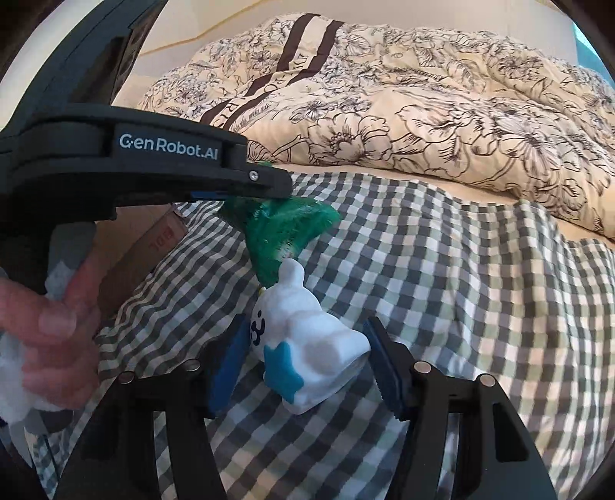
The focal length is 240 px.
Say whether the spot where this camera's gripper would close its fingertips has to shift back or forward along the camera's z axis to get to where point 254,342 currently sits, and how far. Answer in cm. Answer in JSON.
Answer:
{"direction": "back", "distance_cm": 2.2}

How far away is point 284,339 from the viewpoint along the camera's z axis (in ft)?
0.304

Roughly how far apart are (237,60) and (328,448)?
83.6 cm

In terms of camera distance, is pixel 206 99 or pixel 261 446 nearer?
pixel 261 446

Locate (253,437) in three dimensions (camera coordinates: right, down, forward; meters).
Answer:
(-0.028, 0.093, 0.096)

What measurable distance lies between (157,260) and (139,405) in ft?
0.665

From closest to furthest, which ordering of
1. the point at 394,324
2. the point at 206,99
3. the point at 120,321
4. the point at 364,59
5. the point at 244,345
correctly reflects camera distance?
the point at 244,345 < the point at 394,324 < the point at 120,321 < the point at 364,59 < the point at 206,99

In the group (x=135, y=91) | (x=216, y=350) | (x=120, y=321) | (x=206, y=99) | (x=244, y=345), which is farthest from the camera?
(x=135, y=91)

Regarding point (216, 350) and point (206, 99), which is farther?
point (206, 99)

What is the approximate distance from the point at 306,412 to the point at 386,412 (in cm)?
4.0

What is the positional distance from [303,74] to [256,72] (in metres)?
0.157

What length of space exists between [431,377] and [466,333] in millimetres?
66

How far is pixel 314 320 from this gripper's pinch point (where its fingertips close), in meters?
0.036

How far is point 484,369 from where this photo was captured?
92mm

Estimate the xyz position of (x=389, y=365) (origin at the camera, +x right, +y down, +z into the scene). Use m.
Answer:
(0.030, 0.038, 0.076)

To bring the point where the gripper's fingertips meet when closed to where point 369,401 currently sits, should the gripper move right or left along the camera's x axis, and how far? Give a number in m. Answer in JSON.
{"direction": "right", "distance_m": 0.030}

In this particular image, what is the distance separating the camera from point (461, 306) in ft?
0.395

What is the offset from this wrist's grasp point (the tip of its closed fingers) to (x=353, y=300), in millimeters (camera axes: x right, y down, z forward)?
(28, -10, 18)

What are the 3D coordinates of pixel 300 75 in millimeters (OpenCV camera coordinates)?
(-16, -440, 447)

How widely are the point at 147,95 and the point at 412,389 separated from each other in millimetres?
981

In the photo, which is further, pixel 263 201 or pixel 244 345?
pixel 263 201

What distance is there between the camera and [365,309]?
14.0 centimetres

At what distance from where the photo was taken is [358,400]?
101 millimetres

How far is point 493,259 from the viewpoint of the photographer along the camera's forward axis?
0.136 meters

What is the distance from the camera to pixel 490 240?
0.148 m

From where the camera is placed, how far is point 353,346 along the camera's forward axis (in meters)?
0.087

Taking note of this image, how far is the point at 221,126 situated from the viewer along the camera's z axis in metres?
0.390
